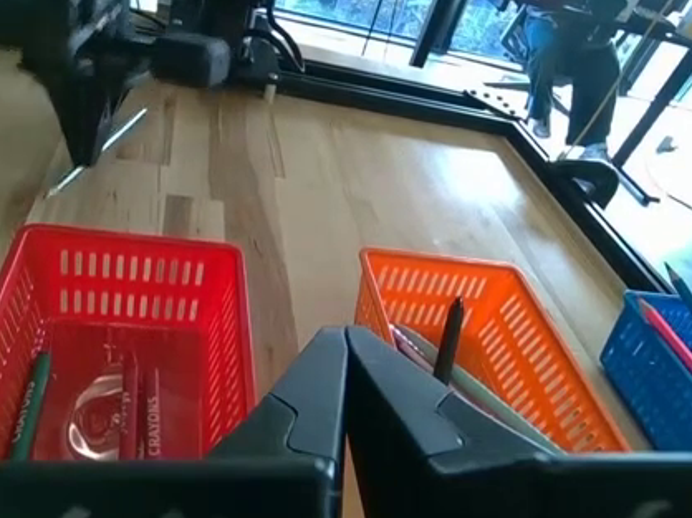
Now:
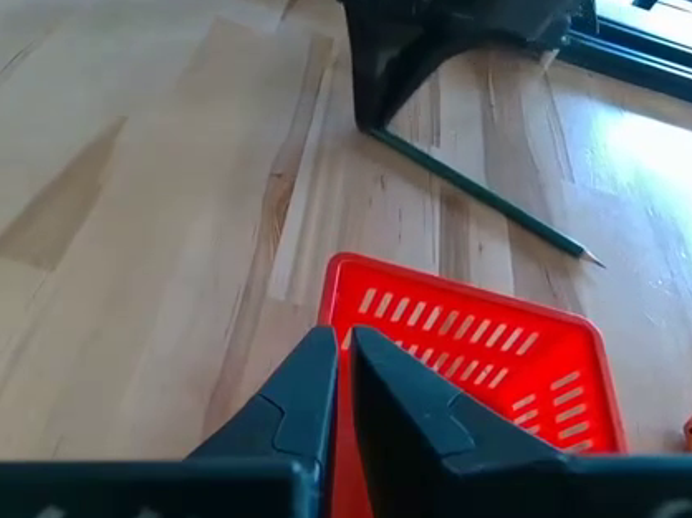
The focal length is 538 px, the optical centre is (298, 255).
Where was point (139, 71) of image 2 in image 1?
out of view
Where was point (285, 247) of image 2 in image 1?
hidden
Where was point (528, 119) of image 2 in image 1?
[250, 139]
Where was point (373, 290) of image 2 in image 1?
[65, 251]
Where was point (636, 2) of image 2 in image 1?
[411, 61]
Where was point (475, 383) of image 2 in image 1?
[179, 318]
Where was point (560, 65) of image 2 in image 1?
[285, 99]
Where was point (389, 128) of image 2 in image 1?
[124, 155]
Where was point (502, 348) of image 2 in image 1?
[183, 282]
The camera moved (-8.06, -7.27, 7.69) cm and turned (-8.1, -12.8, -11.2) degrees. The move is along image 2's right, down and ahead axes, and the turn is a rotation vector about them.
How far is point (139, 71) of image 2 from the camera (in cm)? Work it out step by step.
In image 1: out of view, so can't triangulate
Estimated depth ≈ 33.3 cm
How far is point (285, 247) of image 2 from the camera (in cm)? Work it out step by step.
In image 1: hidden, so can't triangulate
Estimated depth ≈ 27.5 cm
